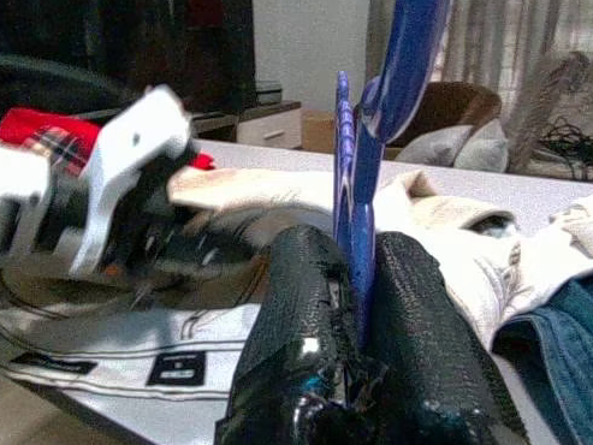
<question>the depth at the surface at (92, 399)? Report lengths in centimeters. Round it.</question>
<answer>30 cm</answer>
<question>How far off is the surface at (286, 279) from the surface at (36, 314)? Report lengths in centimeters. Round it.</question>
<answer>35 cm</answer>
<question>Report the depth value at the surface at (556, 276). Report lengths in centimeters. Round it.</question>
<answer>31 cm</answer>
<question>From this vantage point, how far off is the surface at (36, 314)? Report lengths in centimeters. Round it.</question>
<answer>37 cm</answer>
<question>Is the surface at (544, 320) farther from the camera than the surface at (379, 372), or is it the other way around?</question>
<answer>the surface at (544, 320)</answer>
